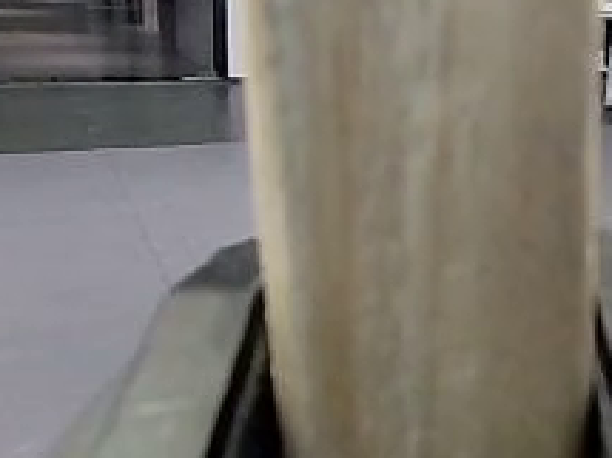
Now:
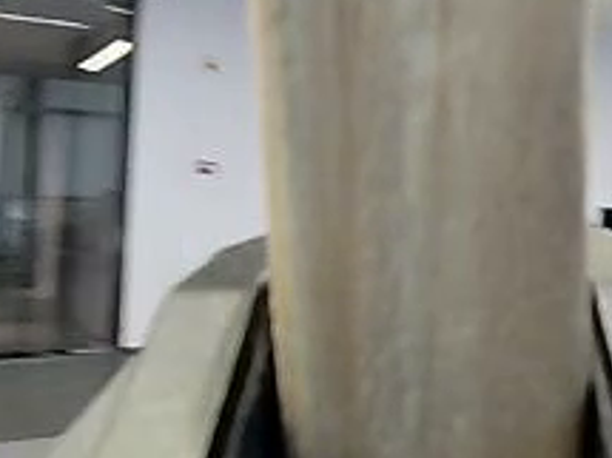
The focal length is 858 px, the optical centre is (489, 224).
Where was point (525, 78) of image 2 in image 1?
moved
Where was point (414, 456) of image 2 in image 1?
moved
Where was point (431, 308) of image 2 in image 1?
moved
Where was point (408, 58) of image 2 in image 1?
moved
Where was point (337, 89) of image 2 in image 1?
moved
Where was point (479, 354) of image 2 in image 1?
moved
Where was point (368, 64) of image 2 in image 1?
moved
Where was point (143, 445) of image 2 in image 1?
on the gripper
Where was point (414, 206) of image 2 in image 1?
moved
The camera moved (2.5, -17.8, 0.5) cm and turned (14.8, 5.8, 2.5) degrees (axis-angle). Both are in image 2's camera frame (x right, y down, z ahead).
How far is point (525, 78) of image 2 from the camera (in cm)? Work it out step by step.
In image 1: it moved, so can't triangulate
Estimated depth ≈ 6.2 cm
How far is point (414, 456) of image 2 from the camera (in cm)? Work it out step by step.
In image 1: it moved, so can't triangulate
Estimated depth ≈ 6.5 cm
